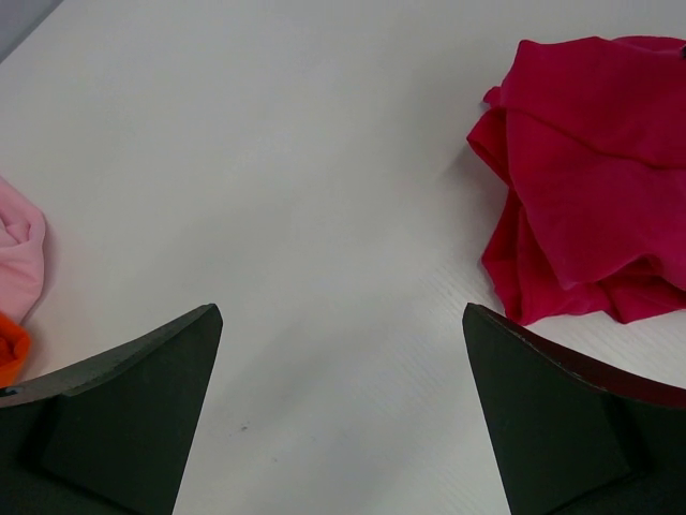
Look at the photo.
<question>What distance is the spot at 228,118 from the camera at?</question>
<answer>363 mm</answer>
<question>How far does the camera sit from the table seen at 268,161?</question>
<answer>350 mm</answer>
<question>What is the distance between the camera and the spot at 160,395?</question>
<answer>103 mm</answer>
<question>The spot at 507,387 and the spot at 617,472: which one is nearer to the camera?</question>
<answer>the spot at 617,472</answer>
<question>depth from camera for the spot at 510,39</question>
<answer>329 mm</answer>
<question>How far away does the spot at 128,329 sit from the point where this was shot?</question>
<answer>350 mm</answer>
